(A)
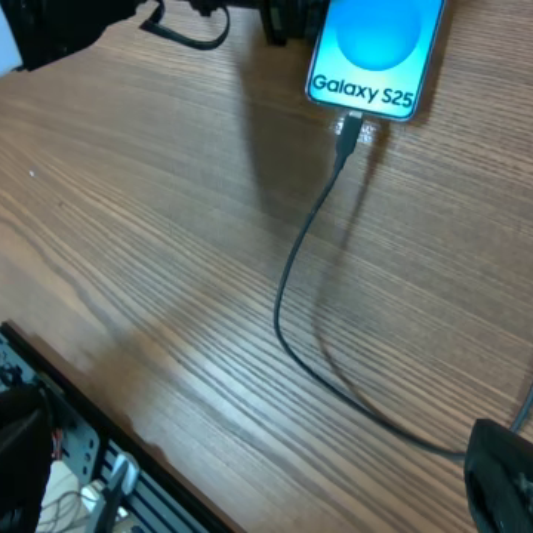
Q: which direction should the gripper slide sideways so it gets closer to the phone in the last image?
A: right
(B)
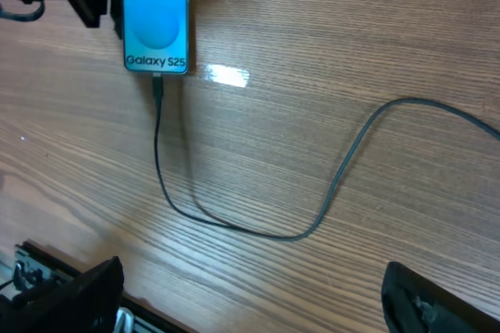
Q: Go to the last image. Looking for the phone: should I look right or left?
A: left
